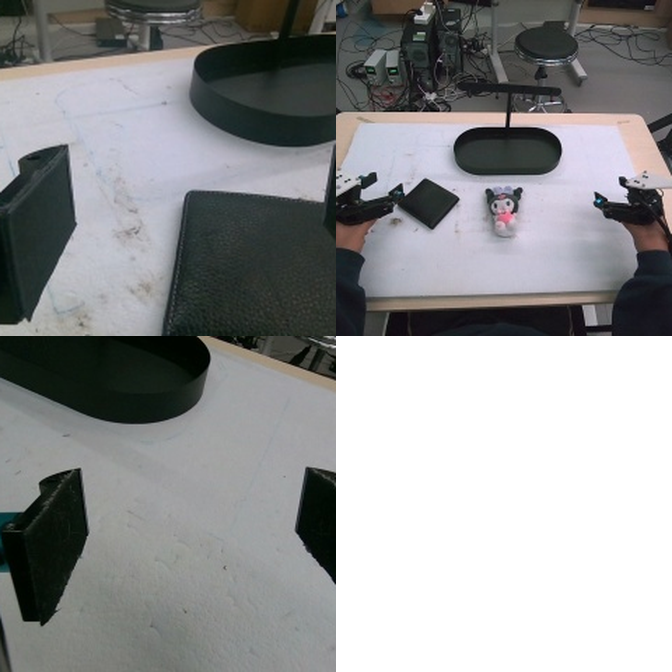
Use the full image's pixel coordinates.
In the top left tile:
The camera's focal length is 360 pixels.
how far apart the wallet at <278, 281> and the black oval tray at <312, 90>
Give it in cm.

About 26.8 cm

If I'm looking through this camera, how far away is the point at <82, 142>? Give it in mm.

About 276 mm

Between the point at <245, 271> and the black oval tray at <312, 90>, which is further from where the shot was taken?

The black oval tray at <312, 90>

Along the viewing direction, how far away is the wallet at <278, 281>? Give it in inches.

About 7.2 in

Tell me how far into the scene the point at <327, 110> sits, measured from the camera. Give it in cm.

About 35.2 cm

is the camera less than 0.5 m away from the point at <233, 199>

Yes

